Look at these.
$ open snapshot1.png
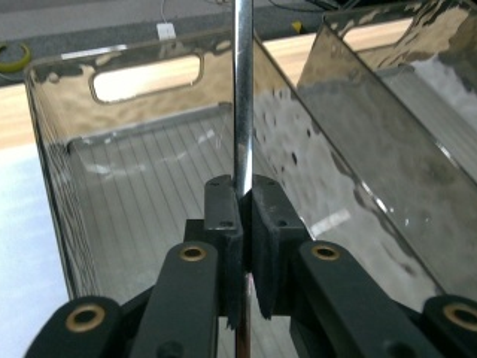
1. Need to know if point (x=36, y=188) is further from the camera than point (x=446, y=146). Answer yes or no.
No
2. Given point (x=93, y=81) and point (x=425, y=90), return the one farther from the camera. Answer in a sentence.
It's point (x=425, y=90).
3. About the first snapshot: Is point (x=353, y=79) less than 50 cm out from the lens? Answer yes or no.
Yes
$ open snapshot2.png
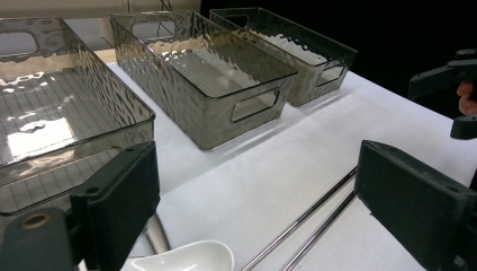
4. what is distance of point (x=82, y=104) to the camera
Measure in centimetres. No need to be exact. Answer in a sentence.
That's 31 cm.
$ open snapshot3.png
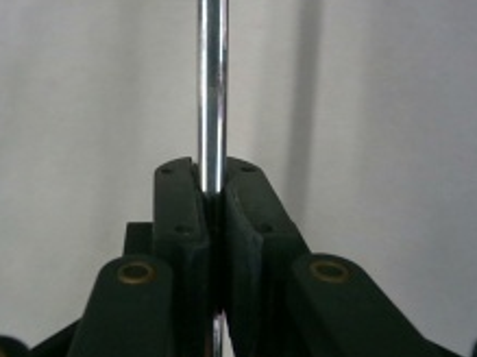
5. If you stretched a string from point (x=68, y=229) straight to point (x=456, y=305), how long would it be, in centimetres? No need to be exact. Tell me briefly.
roughly 12 cm
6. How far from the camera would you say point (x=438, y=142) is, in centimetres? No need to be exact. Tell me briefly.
About 15 cm.
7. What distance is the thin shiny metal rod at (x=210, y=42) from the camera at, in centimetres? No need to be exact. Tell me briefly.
Roughly 9 cm.
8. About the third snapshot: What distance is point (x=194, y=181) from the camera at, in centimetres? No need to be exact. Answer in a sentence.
It's roughly 10 cm from the lens.
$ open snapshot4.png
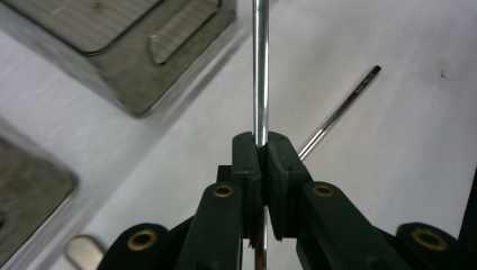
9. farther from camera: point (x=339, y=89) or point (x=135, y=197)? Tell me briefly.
Farther: point (x=339, y=89)
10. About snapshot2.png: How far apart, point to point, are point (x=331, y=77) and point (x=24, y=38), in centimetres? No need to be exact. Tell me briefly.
~46 cm
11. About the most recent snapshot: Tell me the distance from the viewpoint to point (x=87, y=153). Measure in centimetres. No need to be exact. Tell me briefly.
19 cm, roughly.
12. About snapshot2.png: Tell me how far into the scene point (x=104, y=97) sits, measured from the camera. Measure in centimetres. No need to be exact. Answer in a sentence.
Its depth is about 29 cm.
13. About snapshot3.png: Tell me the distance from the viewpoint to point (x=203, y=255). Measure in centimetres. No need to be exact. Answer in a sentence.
That's 8 cm.
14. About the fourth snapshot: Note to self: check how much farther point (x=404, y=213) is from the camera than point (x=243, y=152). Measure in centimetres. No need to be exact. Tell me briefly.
9 cm, approximately.
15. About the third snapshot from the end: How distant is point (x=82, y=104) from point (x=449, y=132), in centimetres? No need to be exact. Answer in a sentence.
My estimate is 60 cm.
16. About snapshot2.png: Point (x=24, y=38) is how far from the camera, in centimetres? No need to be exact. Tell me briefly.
Close to 32 cm.
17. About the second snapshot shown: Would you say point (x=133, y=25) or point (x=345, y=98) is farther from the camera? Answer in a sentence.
That's point (x=345, y=98).
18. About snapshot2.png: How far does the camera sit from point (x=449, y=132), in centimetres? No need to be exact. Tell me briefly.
Roughly 44 cm.
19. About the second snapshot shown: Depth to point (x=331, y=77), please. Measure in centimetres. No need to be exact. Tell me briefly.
Roughly 43 cm.
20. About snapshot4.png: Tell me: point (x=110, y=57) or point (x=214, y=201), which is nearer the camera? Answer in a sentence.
It's point (x=214, y=201).
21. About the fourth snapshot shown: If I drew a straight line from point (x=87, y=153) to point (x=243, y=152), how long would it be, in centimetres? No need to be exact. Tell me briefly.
About 16 cm, straight-line.
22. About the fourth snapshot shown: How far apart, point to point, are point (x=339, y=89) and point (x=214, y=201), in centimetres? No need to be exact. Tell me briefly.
Roughly 19 cm.
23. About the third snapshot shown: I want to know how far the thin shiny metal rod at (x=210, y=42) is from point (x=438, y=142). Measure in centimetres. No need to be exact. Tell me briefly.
Roughly 9 cm.
